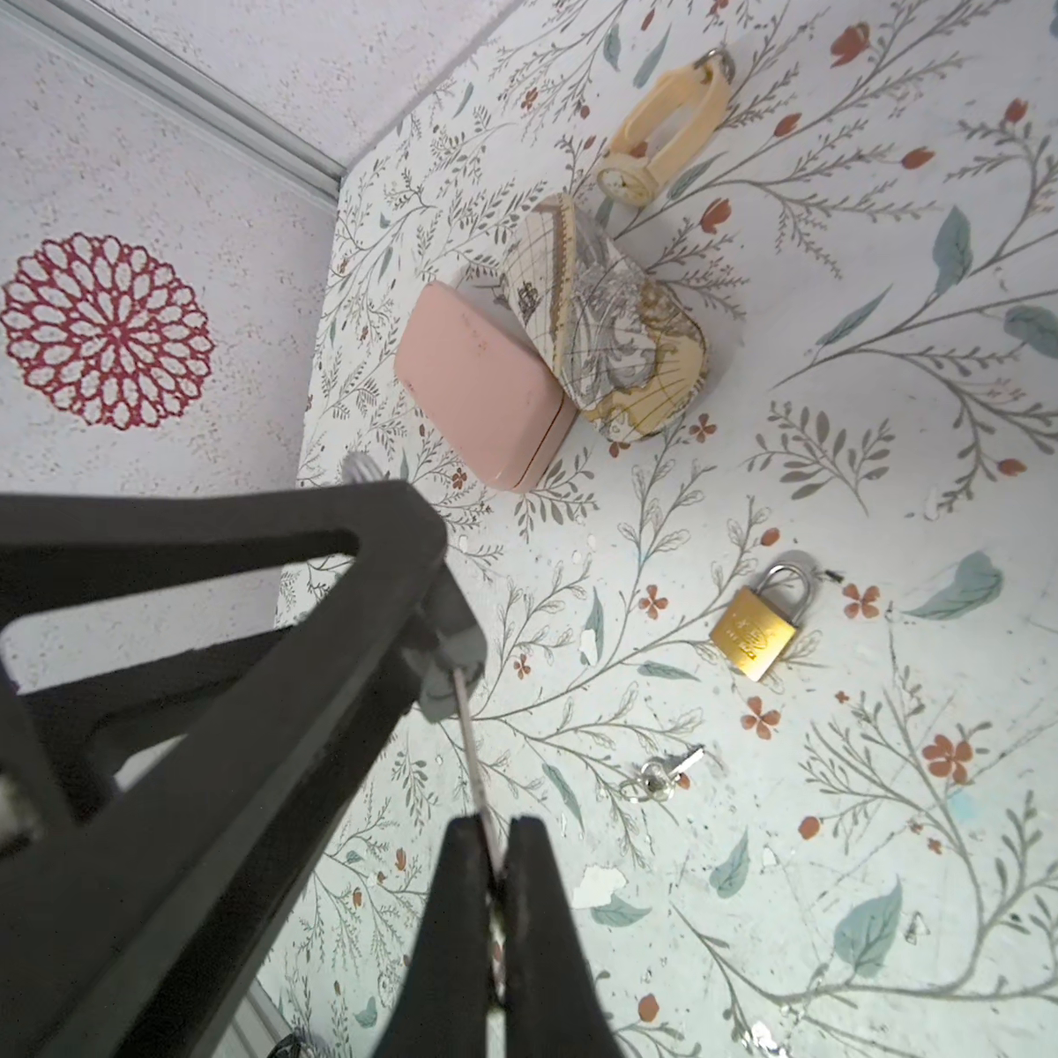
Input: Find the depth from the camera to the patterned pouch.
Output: 261 mm
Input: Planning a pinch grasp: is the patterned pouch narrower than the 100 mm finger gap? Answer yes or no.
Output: yes
